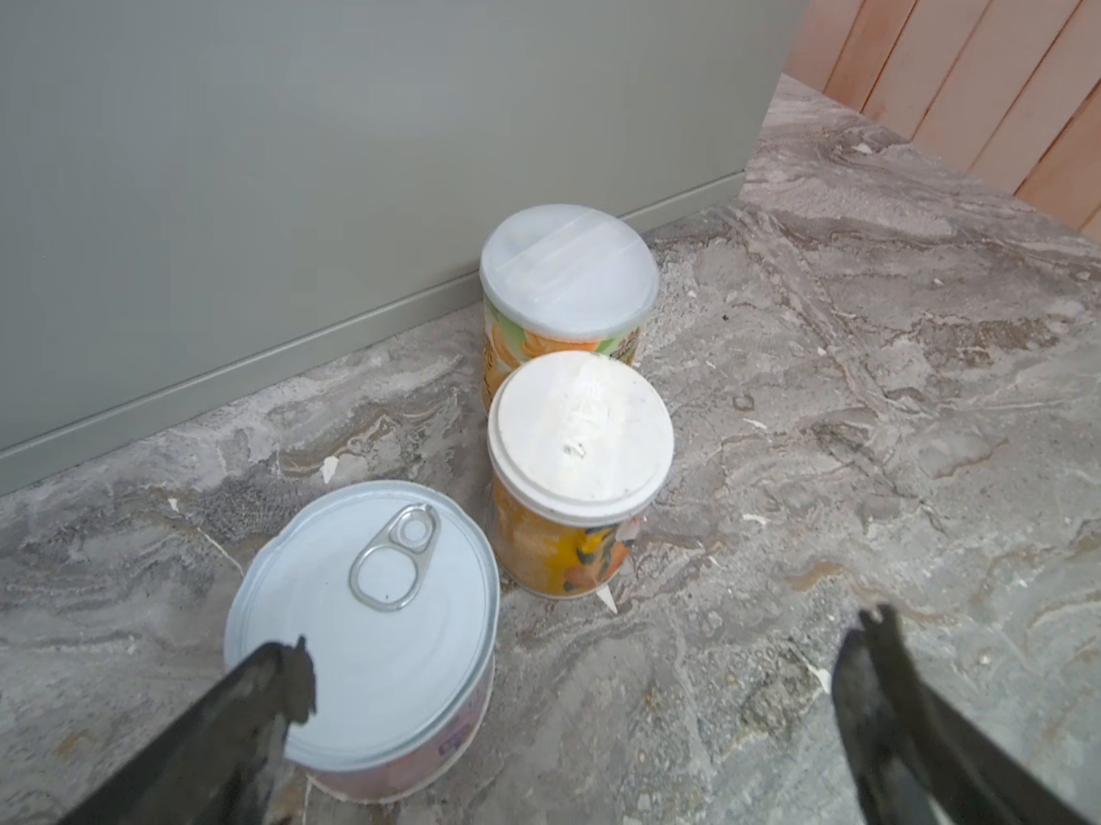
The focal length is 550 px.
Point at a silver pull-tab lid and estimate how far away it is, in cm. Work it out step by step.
Location: (406, 535)
Edges: (375, 536), (423, 578)
Size in pixels = √((423 - 375)² + (578 - 536)²) = 64 px
Actual size ≈ 2.0 cm
Distance from the camera = focal length × actual size / size in pixels = 550 × 2.0 / 64 = 17.2 cm
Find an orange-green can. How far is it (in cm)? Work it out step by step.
Location: (579, 416)
Edges: (580, 352), (580, 594)
Size in pixels = 594 - 352 = 242 px
Actual size ≈ 8.9 cm
Distance from the camera = focal length × actual size / size in pixels = 550 × 8.9 / 242 = 20.2 cm
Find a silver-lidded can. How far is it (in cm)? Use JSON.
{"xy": [374, 576], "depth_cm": 16.6}
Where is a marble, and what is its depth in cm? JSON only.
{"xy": [986, 434], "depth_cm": 31.5}
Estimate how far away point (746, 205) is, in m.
0.444
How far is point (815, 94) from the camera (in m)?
0.617
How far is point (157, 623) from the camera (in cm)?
20.4
